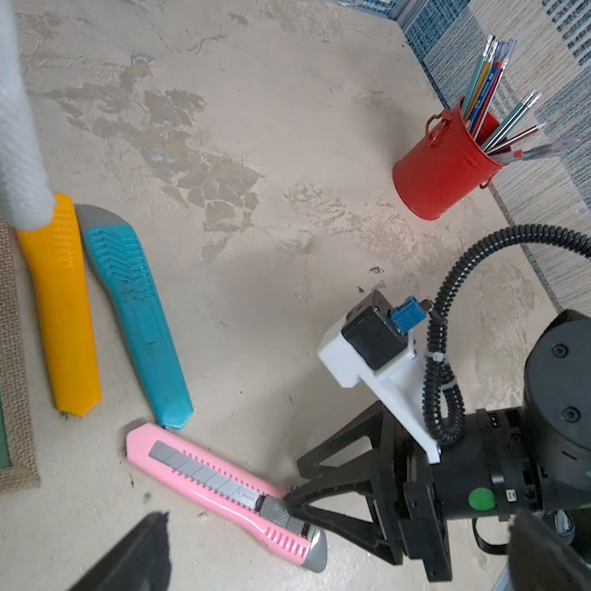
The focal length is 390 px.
The maximum extent of the blue knife is roughly 0.158 m.
Measured from the camera, the blue knife is 0.276 m away.
